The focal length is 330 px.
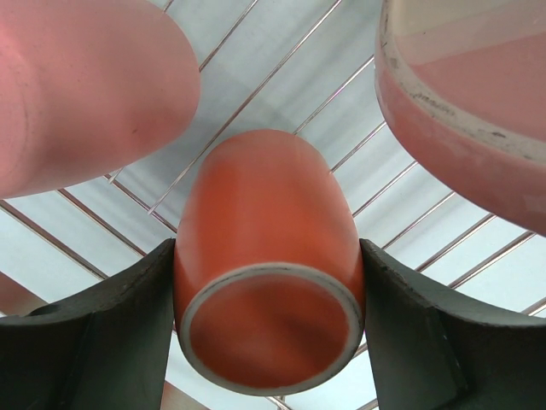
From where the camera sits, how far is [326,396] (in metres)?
0.299

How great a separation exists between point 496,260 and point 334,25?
19.6 centimetres

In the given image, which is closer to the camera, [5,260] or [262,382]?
[262,382]

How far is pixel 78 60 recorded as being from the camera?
0.090 m

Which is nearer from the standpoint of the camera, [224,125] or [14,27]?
[14,27]

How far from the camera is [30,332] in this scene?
43mm

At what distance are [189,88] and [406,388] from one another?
0.491ft

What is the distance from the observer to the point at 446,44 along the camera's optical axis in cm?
9.4

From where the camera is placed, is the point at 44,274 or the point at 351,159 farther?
the point at 44,274

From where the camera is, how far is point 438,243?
0.235 meters

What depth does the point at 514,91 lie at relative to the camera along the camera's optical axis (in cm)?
7.4

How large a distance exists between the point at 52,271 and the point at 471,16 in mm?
299

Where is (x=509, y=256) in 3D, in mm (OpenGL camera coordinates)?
(169, -35, -238)

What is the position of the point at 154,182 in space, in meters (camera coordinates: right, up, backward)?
(-0.081, 0.017, -0.224)

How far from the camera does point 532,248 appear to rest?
23.5cm

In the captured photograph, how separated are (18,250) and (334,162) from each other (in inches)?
9.58

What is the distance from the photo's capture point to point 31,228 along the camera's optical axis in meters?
0.241

